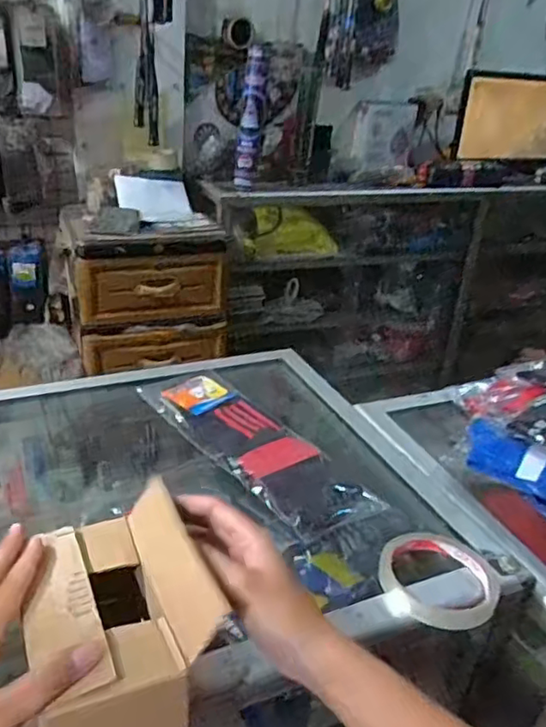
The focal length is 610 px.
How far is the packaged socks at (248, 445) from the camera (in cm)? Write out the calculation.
Opposite edges: (139, 388), (388, 506)
Real span ≈ 29.0 cm
Span in pixels = sqrt((388 - 139)^2 + (506 - 388)^2) = 276 px
Distance from the camera = focal length * real span / span in pixels = 610 * 29.0 / 276 = 64.1 cm
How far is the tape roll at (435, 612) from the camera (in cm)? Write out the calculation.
Opposite edges: (379, 581), (499, 581)
Real span ≈ 9.8 cm
Span in pixels = 499 - 379 = 120 px
Distance from the camera = focal length * real span / span in pixels = 610 * 9.8 / 120 = 49.8 cm
